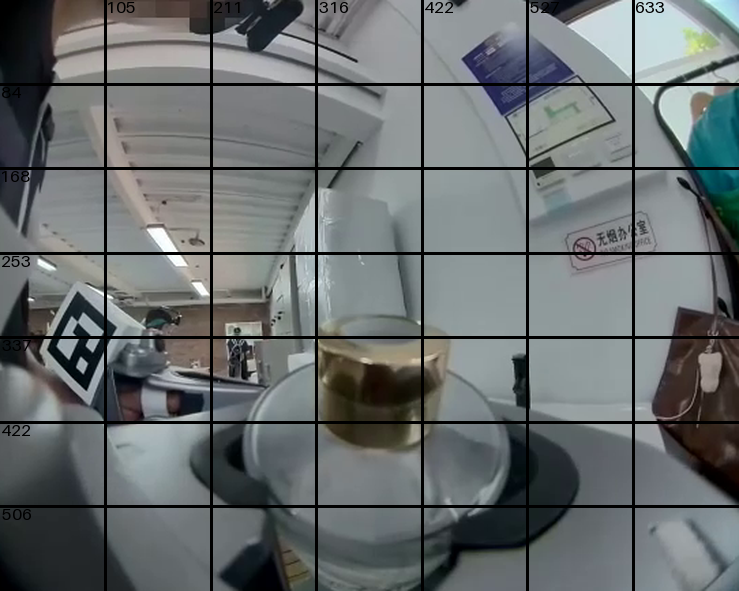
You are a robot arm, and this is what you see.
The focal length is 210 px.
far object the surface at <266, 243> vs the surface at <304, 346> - The surface at <266, 243>
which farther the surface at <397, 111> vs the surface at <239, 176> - The surface at <239, 176>
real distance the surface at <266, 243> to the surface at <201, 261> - 1.43 meters
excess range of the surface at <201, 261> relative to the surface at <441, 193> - 2.37 meters
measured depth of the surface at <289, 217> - 2.53 meters
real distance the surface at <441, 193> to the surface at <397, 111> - 0.72 meters
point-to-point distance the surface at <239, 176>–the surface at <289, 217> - 0.91 meters
